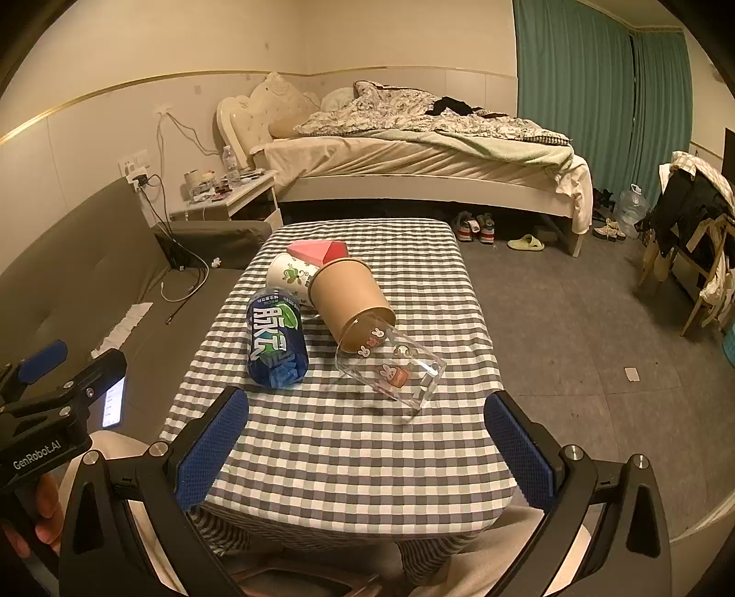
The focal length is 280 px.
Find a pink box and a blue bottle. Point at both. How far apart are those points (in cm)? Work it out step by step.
Pink box: at (317, 250), depth: about 41.7 cm
Blue bottle: at (275, 342), depth: about 27.1 cm
Offset across the image: about 12.3 cm
Depth offset = 41.7 - 27.1 = 14.6 cm
Distance = sqrt(offset across the image^2 + depth offset^2) = sqrt(12.3^2 + 14.6^2) = 19.1 cm
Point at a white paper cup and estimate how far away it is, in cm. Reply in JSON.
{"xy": [289, 275], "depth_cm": 37.1}
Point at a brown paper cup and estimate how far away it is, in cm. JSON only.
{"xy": [351, 302], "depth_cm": 29.8}
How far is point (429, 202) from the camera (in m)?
1.554
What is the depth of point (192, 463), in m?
0.061
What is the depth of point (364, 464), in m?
0.233
